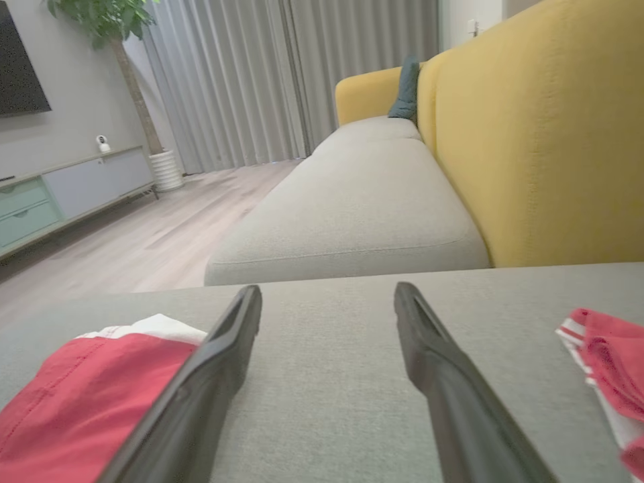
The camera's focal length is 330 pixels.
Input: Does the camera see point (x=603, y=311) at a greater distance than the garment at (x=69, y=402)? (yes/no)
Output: Yes
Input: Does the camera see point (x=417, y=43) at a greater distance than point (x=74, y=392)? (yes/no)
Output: Yes
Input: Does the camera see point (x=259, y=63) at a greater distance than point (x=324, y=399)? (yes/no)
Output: Yes
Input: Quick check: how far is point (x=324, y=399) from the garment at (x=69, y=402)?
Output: 7.3 inches
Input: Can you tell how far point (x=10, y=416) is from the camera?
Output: 8.6 inches
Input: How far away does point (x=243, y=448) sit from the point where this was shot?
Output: 8.7 inches
